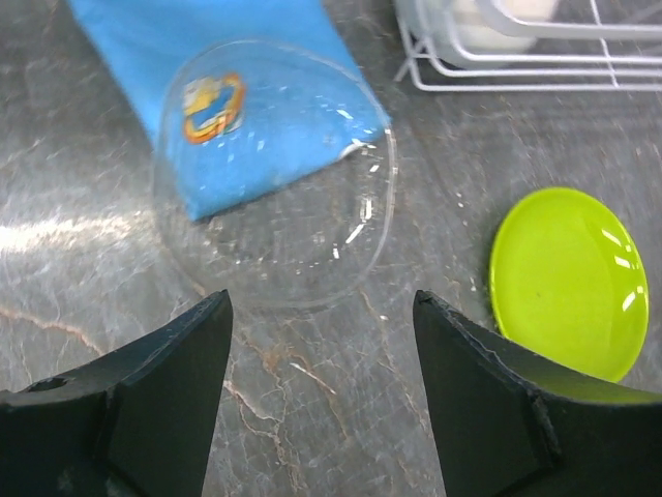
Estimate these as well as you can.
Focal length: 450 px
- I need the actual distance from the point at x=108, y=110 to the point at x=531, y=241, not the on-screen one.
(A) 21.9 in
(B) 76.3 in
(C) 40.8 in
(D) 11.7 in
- (D) 11.7 in
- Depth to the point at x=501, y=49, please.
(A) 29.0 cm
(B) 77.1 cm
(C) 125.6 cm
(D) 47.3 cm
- (A) 29.0 cm
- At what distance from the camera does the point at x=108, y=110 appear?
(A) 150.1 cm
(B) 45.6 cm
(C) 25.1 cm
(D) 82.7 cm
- (C) 25.1 cm
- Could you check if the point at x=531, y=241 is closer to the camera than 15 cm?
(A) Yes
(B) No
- (B) No
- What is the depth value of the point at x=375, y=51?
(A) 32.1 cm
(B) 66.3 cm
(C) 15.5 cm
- (A) 32.1 cm
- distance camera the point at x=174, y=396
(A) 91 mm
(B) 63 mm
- (A) 91 mm
